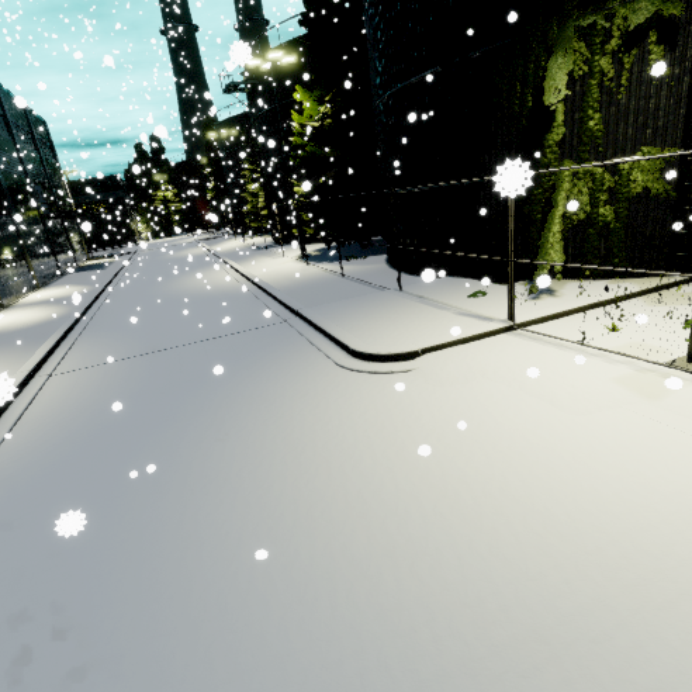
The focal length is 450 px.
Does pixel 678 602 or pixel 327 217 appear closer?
pixel 678 602

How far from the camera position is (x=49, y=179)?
4299cm

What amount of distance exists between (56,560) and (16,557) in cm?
59

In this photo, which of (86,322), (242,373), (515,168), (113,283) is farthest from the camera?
(113,283)

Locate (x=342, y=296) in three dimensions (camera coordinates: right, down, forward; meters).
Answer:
(-0.17, -1.68, 15.55)

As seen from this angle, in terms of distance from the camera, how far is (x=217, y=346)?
11986mm

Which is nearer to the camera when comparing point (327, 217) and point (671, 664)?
point (671, 664)

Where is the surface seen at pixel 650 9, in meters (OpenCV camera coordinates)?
(6.10, -6.78, 9.86)

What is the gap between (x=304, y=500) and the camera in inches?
211

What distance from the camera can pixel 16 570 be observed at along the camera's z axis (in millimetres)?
4728

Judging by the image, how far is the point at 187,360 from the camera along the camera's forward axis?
11.2 meters

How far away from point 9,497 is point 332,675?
562 cm

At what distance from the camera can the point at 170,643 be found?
145 inches

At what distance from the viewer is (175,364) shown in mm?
10971

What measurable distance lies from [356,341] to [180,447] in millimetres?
4484

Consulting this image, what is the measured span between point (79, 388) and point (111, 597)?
7345 mm

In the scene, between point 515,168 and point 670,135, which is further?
point 670,135

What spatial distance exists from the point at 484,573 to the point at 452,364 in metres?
4.74

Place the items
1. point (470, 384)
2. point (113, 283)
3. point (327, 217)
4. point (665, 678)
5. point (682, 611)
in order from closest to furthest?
point (665, 678), point (682, 611), point (470, 384), point (327, 217), point (113, 283)

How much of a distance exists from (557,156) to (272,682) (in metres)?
12.4

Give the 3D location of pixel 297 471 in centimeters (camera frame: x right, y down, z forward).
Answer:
(-67, 170, 594)

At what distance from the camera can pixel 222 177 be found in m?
61.1

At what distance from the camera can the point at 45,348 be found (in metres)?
13.2
